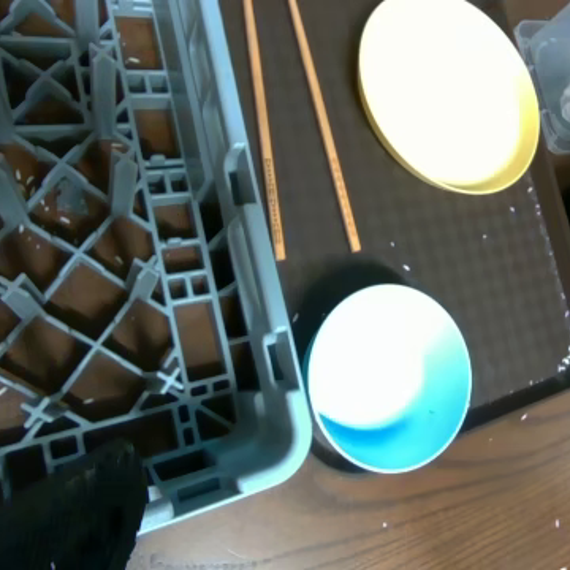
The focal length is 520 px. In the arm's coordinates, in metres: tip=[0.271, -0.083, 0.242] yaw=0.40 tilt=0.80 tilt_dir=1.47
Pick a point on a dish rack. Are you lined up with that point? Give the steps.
Dish rack: at (67, 317)
Going straight down, the gripper lands at: (176, 422)
Error right in the image: about -0.064 m
Error up in the image: about 0.057 m
Image right, in the arm's axes = (cos(yaw), sin(yaw)) = (cos(0.40), sin(0.40)) = (0.921, 0.389)
Image up, in the arm's axes = (-sin(yaw), cos(yaw)) = (-0.389, 0.921)
Move = error right * image right + error up * image up = -0.064 * (0.921, 0.389) + 0.057 * (-0.389, 0.921) = (-0.081, 0.028) m
Target = tip + move = (0.271, -0.083) + (-0.081, 0.028) = (0.190, -0.055) m
Distance to move = sqrt((-0.081)^2 + 0.028^2) = 0.086 m
Lined up (within 0.02 m)? 0.086 >= 0.02, so no
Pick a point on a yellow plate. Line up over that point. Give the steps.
Yellow plate: at (444, 78)
Going straight down, the gripper lands at: (176, 422)
Error right in the image: about 0.199 m
Error up in the image: about 0.291 m
Image right, in the arm's axes = (cos(yaw), sin(yaw)) = (cos(0.40), sin(0.40)) = (0.921, 0.389)
Image up, in the arm's axes = (-sin(yaw), cos(yaw)) = (-0.389, 0.921)
Move = error right * image right + error up * image up = 0.199 * (0.921, 0.389) + 0.291 * (-0.389, 0.921) = (0.070, 0.345) m
Target = tip + move = (0.271, -0.083) + (0.070, 0.345) = (0.341, 0.262) m
Distance to move = sqrt(0.070^2 + 0.345^2) = 0.352 m
Lined up before moving (within 0.02 m)? 0.352 >= 0.02, so no
